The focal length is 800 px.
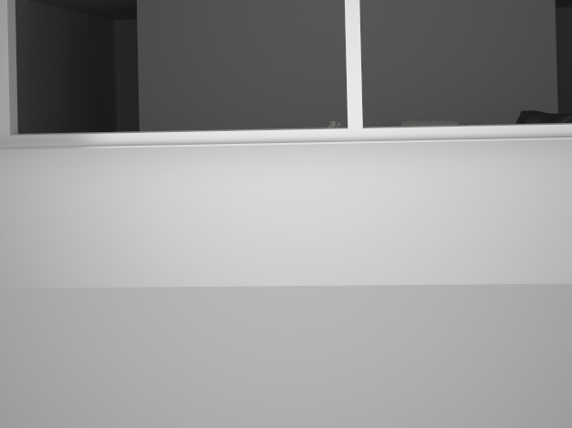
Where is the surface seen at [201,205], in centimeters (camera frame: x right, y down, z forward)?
(-50, -5, 477)

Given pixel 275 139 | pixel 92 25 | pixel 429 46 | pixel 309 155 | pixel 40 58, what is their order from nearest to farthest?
pixel 275 139
pixel 309 155
pixel 429 46
pixel 40 58
pixel 92 25

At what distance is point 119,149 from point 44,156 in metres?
0.46

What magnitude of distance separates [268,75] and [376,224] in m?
5.54

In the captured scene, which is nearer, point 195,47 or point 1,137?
point 1,137

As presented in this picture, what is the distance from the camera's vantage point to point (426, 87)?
9831 millimetres

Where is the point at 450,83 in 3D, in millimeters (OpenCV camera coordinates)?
(2030, -1593, 9799)

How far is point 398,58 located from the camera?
32.1 ft

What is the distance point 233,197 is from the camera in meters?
4.75

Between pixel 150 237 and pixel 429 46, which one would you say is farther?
pixel 429 46

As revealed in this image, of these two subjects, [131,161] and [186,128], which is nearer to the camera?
[131,161]

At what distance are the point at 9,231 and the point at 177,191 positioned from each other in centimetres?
104

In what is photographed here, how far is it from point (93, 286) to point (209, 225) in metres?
0.78

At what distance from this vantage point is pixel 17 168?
4810mm

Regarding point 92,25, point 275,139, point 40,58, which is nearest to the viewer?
point 275,139

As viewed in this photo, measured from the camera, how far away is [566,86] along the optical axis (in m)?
13.6

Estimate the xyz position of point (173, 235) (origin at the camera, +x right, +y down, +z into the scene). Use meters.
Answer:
(-0.66, 0.12, 4.82)

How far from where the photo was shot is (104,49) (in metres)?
13.3

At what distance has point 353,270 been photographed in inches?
188

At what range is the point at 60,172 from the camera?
480cm

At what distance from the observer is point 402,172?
4669 millimetres

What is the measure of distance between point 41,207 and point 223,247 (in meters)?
1.11

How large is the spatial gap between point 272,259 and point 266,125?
17.8 ft
